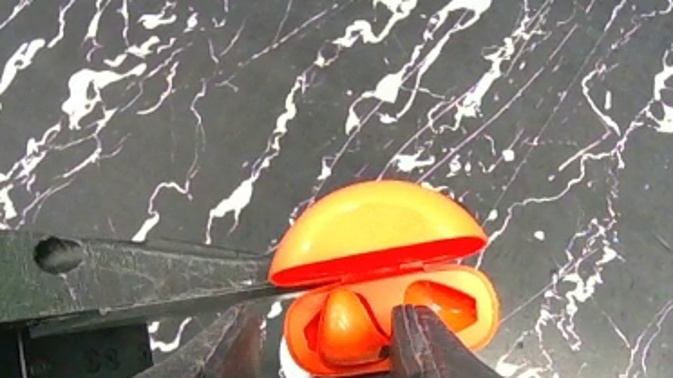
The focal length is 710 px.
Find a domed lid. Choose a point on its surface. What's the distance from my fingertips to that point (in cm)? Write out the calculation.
Where the fingertips would meet: pixel (322, 318), depth ≈ 14.9 cm
Domed lid: pixel (379, 226), depth ≈ 14.6 cm
Forward = object depth - fingertip depth = 14.6 - 14.9 = -0.3 cm
Right of the fingertips ≈ 1.2 cm
Down from the fingertips ≈ -1.9 cm
Straight-line distance = √(forward² + right² + down²) = √((-0.3)² + 1.2² + (-1.9)²) = 2.3 cm
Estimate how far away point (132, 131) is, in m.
0.43
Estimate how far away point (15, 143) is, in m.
0.43
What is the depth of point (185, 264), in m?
0.16
